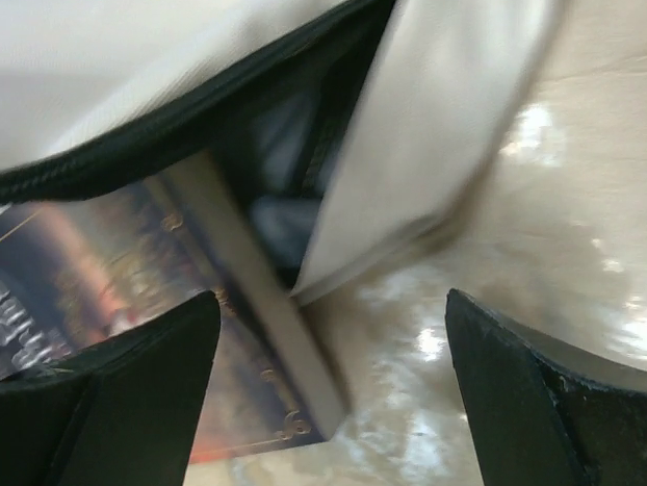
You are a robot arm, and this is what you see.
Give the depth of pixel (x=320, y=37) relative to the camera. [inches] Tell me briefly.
Pixel (x=320, y=37) sits 5.0 inches from the camera.
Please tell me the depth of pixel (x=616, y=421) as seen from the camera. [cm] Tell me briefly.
The z-distance from the camera to pixel (x=616, y=421) is 5.6 centimeters.
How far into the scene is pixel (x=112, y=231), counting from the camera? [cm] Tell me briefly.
The distance between the lens and pixel (x=112, y=231) is 16.5 centimeters.
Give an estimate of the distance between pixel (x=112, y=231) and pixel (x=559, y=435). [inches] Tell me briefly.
The segment joining pixel (x=112, y=231) and pixel (x=559, y=435) has a length of 6.4 inches.
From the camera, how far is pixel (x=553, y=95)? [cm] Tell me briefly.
Pixel (x=553, y=95) has a depth from the camera of 14.7 centimeters.
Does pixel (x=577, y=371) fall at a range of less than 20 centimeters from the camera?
Yep
